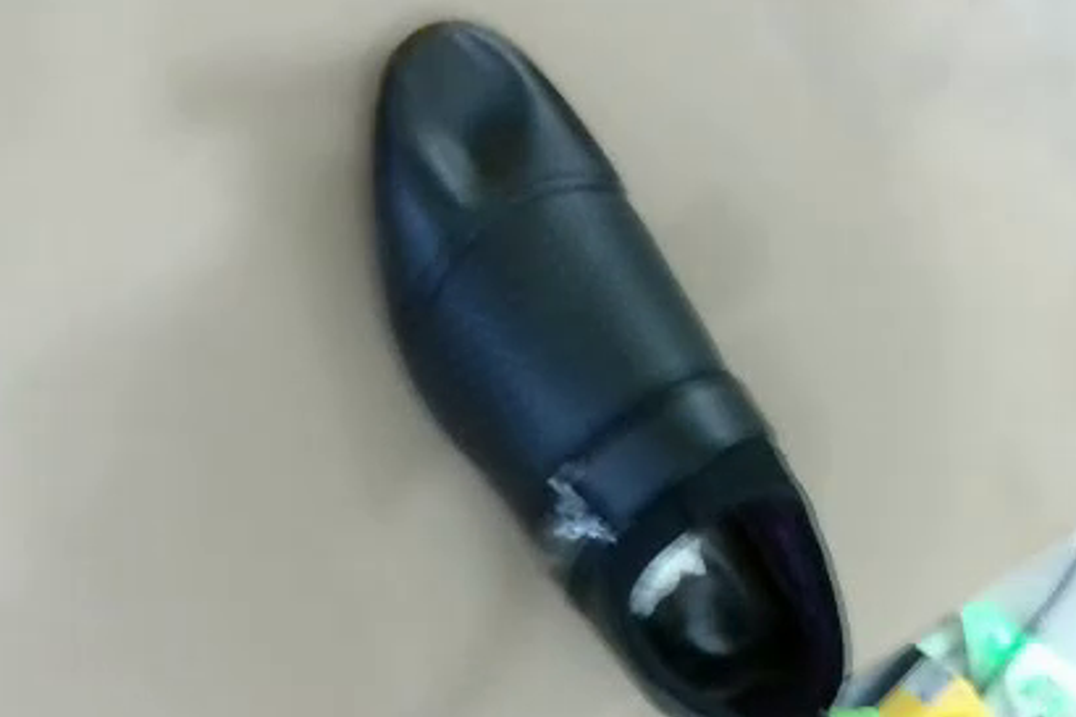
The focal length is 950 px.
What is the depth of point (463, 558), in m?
0.35
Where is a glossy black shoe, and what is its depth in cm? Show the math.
Position in the image: (552, 337)
Edge pixels: (479, 467), (705, 332)
Apparent size = sqrt((705 - 479)**2 + (467 - 332)**2) = 263 px
Real size ~ 8.4 cm
Depth = focal length * real size / apparent size = 950 * 8.4 / 263 = 30.3 cm
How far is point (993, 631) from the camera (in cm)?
63.0
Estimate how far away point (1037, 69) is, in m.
0.38
